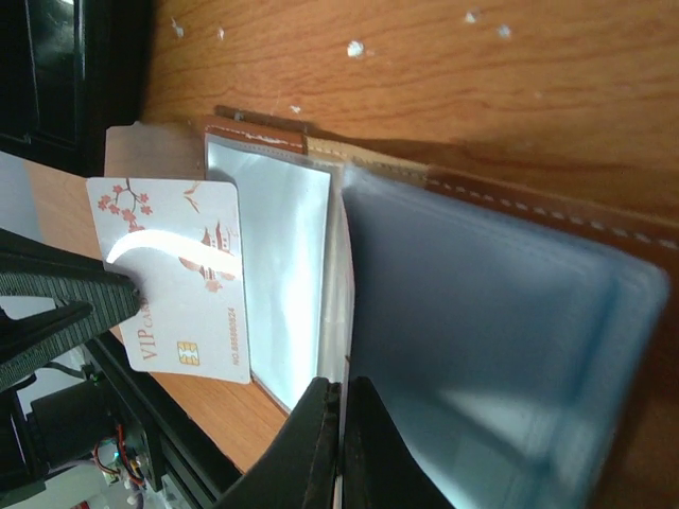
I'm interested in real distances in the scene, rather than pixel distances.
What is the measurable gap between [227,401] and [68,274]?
0.316 ft

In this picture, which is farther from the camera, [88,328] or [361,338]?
[88,328]

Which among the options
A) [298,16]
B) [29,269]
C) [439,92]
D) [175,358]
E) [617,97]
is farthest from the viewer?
[175,358]

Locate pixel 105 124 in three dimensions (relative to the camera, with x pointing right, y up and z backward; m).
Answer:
(-0.099, 0.054, -0.174)

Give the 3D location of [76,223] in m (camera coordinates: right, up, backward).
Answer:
(-0.228, 0.026, -0.358)

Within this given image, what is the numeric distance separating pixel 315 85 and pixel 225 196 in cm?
5.2

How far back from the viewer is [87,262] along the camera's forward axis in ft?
0.51

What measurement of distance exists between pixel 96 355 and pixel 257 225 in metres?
0.37

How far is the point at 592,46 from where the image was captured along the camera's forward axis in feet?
0.21

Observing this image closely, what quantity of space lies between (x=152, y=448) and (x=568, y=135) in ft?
1.17

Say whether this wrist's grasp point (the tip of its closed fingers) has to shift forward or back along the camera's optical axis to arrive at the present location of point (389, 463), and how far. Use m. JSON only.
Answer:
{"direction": "back", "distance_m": 0.039}

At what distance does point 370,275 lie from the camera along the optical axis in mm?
105

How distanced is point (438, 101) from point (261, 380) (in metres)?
0.13

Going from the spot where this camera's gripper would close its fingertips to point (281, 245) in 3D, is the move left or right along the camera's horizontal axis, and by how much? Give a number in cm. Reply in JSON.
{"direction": "left", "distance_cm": 1.9}

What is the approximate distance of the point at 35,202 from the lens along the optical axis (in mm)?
507

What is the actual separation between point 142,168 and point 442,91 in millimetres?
184

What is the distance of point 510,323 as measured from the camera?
8.0cm

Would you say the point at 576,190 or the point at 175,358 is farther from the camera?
the point at 175,358

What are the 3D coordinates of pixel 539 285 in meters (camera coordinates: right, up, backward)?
(0.036, -0.006, -0.074)

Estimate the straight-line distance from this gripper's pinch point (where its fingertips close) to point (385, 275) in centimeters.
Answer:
2.9

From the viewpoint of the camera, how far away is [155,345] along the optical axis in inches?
6.76

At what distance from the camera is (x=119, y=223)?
0.490ft

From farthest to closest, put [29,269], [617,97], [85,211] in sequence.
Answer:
[85,211] > [29,269] > [617,97]

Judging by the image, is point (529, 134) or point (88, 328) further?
point (88, 328)

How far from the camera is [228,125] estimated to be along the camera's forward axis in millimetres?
147

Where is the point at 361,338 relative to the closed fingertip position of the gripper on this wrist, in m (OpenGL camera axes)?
(0.005, 0.009, -0.018)

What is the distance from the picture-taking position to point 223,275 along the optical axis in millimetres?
154
